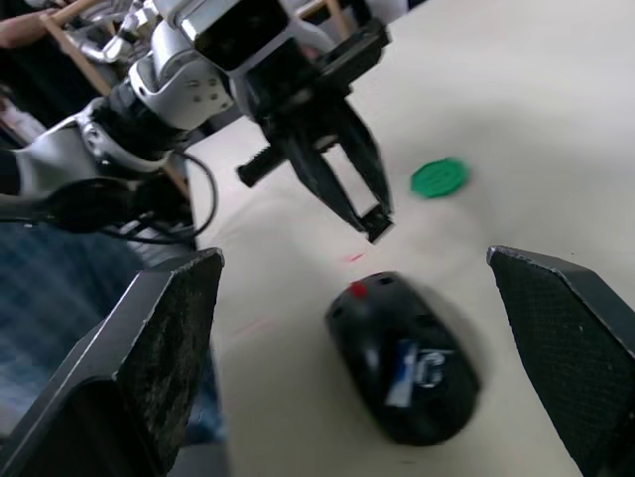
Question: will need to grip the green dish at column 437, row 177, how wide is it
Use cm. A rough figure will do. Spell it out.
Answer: five centimetres

